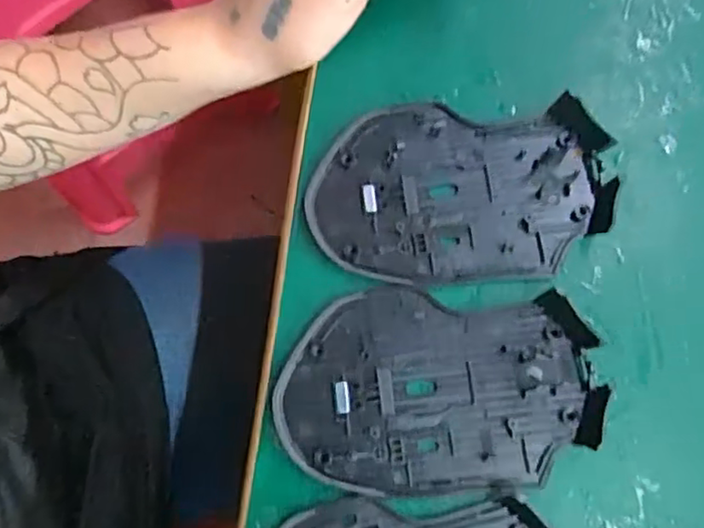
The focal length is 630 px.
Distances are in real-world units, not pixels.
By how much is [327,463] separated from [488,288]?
0.089 m

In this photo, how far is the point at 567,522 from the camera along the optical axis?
0.219 metres

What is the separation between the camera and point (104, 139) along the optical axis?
1.004 ft

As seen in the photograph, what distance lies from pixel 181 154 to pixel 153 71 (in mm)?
625

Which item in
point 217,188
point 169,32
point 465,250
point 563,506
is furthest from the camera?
point 217,188

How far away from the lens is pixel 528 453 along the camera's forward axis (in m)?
0.226

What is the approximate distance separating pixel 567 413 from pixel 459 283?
6.1 centimetres

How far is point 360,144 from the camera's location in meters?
0.255

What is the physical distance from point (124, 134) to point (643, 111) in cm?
23.6

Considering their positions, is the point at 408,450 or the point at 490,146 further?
the point at 490,146

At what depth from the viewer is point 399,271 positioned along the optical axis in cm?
24.3

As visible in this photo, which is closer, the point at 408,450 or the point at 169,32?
the point at 408,450

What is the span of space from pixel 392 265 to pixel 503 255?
0.043 m

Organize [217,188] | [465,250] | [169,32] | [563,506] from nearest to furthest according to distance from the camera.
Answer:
[563,506] < [465,250] < [169,32] < [217,188]

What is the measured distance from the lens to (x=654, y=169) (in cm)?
24.9

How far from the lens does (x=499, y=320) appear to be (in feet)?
0.782

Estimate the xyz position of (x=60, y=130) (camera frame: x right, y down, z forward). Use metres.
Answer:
(-0.138, -0.063, 0.298)

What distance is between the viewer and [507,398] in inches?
9.10

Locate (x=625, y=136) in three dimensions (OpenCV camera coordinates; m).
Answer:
(0.110, -0.051, 0.253)

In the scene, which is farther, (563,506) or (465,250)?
(465,250)

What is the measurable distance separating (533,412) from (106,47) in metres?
0.236

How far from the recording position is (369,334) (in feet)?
0.777

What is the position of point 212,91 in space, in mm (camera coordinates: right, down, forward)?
(-64, -79, 287)
